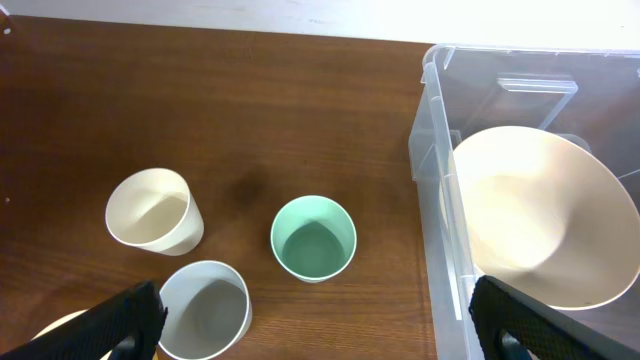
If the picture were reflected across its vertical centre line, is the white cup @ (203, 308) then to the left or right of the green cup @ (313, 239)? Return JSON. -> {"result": "right"}
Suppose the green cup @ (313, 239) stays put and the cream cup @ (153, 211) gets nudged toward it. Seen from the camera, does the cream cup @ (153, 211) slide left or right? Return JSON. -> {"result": "right"}
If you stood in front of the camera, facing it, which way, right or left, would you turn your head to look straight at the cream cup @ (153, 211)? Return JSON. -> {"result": "right"}
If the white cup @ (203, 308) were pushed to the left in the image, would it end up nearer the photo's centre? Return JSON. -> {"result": "no"}
